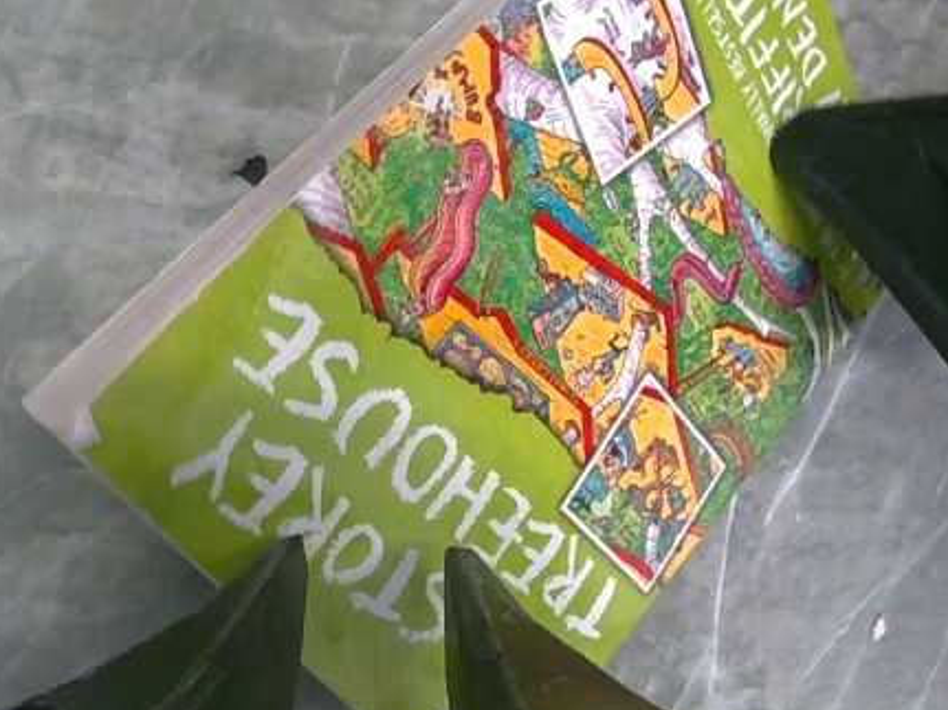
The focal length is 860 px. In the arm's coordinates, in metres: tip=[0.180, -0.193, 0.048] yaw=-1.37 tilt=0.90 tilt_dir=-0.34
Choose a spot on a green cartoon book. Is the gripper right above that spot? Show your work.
Green cartoon book: pixel (513, 322)
Spot straight below the gripper: (334, 546)
Gap right in the picture ≈ 0.039 m
Gap up in the picture ≈ 0.042 m
Picture right, in the arm's axes = (cos(yaw), sin(yaw)) = (cos(-1.37), sin(-1.37)) = (0.199, -0.980)
Picture up, in the arm's axes = (-sin(yaw), cos(yaw)) = (0.980, 0.199)
Move = gap right × picture right + gap up × picture up = 0.039 × (0.199, -0.980) + 0.042 × (0.980, 0.199) = (0.049, -0.030) m
New position = tip + move = (0.180, -0.193) + (0.049, -0.030) = (0.229, -0.223) m
Length of the move = √(0.049² + (-0.030)²) = 0.057 m
Lined up (within 0.02 m)? 0.057 ≥ 0.02, so no
